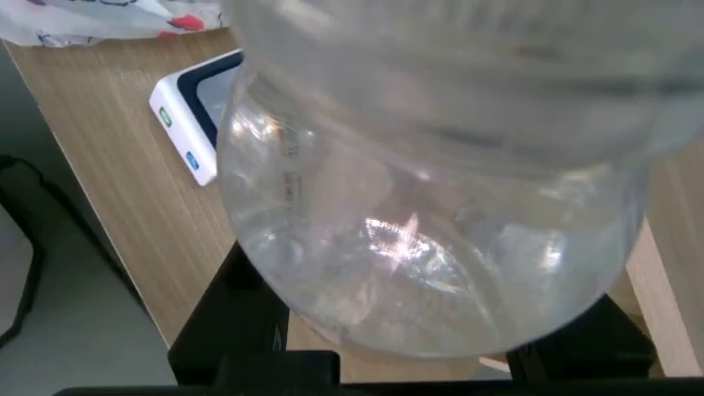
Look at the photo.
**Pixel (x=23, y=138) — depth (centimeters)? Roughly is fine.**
About 84 centimeters from the camera.

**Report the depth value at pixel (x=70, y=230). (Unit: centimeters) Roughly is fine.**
Close to 87 centimeters.

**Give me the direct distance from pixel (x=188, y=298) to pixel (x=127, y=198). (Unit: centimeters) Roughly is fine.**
The distance is about 11 centimeters.

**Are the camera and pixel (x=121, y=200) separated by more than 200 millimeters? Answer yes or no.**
Yes.

